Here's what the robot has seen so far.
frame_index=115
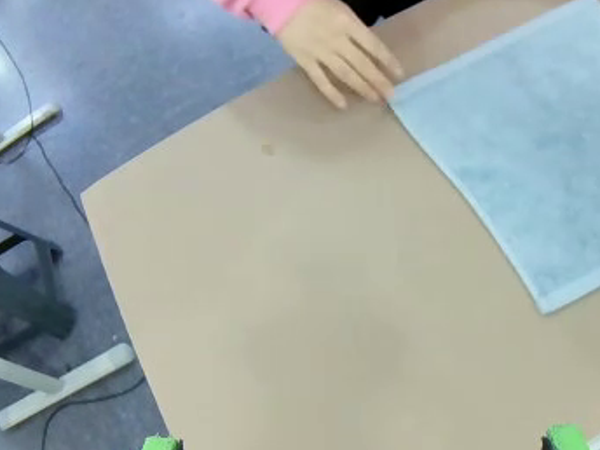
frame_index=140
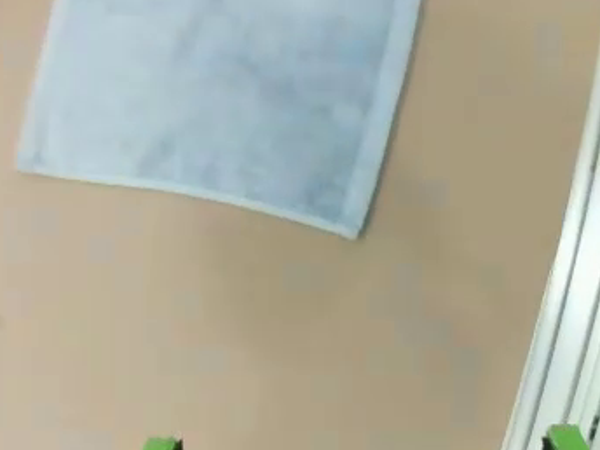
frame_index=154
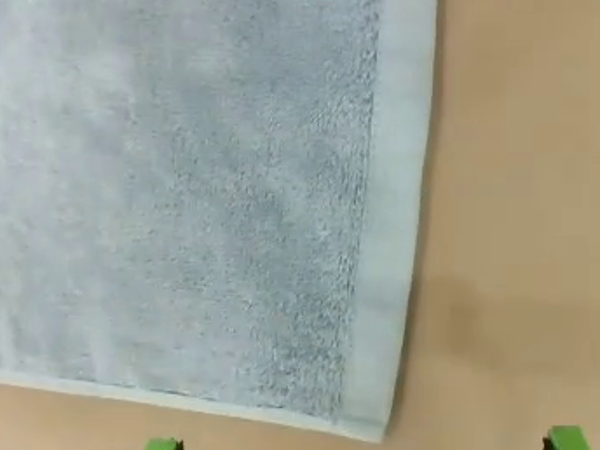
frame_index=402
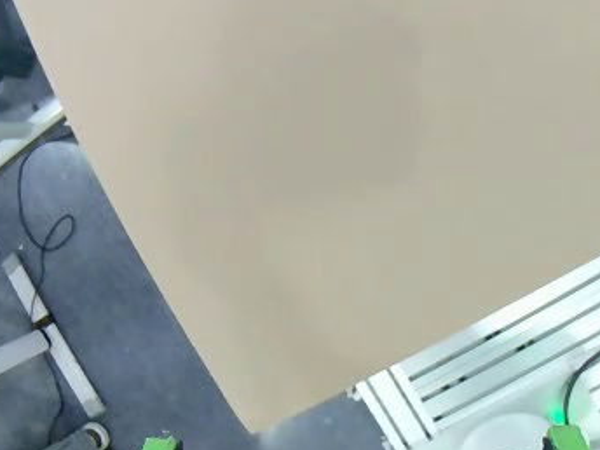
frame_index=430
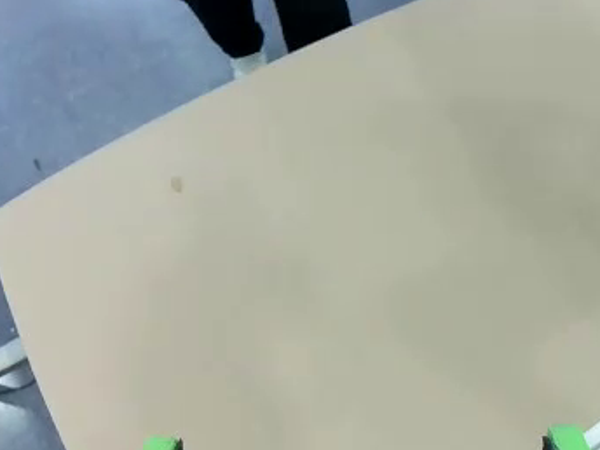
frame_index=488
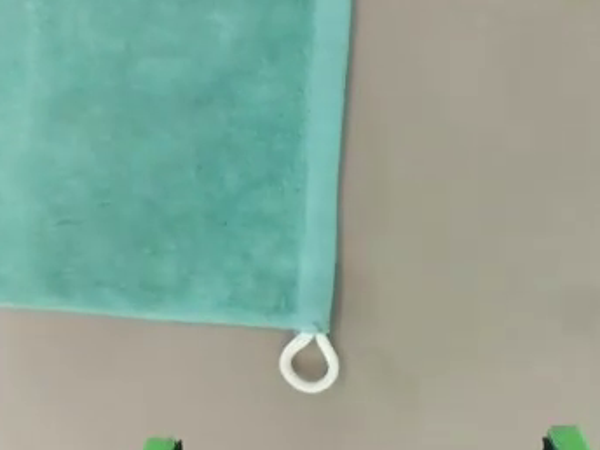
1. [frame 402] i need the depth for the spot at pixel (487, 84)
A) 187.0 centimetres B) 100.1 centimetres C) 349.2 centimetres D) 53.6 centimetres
D
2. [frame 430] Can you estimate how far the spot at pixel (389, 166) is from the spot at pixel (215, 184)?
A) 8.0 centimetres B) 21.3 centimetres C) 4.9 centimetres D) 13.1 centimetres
B
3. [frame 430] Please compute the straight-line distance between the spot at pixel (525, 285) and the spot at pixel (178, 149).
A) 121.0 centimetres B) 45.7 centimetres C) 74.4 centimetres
B
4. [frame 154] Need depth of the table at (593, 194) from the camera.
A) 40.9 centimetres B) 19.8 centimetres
B
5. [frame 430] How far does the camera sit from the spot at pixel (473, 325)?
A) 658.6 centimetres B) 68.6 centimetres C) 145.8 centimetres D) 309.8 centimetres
B
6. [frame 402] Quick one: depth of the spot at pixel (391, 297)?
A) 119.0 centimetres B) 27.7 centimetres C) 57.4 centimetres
C
